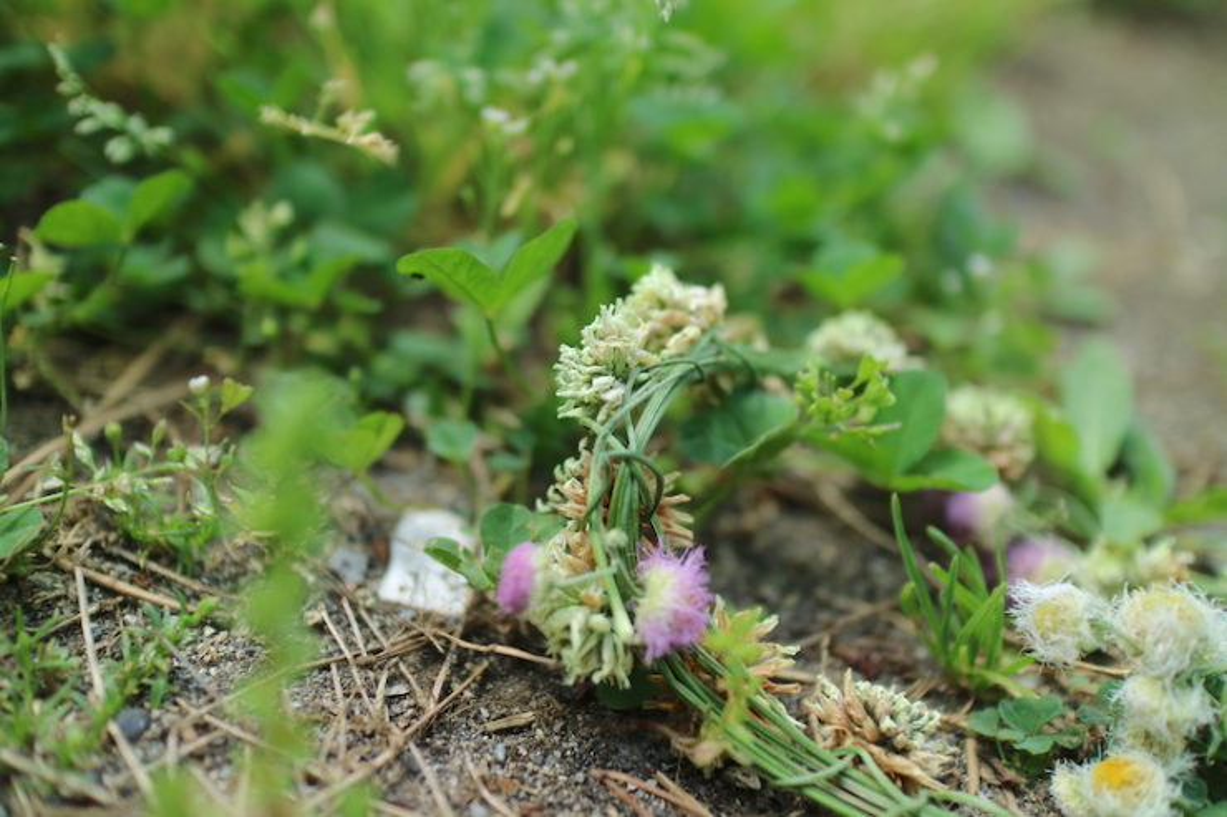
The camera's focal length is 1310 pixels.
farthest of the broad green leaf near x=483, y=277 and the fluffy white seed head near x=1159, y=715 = The broad green leaf.
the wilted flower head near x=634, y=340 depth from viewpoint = 197 millimetres.
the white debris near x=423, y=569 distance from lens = 213 millimetres.
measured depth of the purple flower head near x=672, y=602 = 175 millimetres.
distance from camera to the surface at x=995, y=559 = 227 millimetres.
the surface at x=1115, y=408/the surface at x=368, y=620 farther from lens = The surface at x=1115, y=408.
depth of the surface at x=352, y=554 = 216 millimetres.
